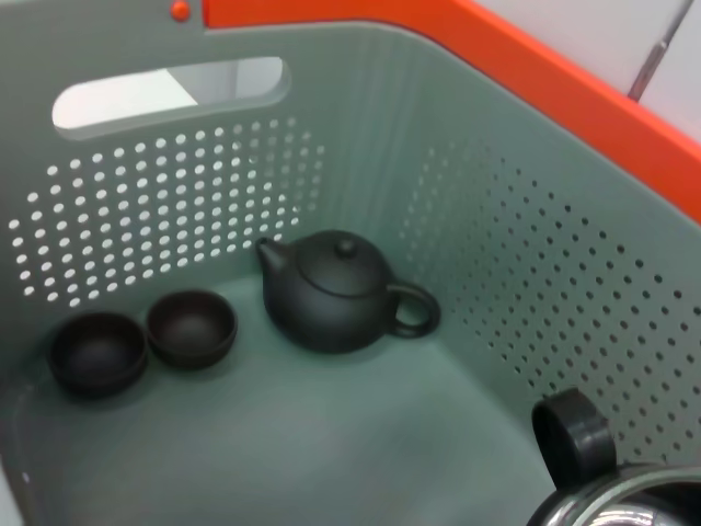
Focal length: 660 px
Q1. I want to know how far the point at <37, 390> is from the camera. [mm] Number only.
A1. 339

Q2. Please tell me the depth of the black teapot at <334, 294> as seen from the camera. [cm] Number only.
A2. 36.4

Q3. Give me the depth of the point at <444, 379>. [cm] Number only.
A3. 39.3

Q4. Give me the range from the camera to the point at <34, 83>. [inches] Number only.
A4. 10.3

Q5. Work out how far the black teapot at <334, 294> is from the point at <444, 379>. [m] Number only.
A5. 0.087

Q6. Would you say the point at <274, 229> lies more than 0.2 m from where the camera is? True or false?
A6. true

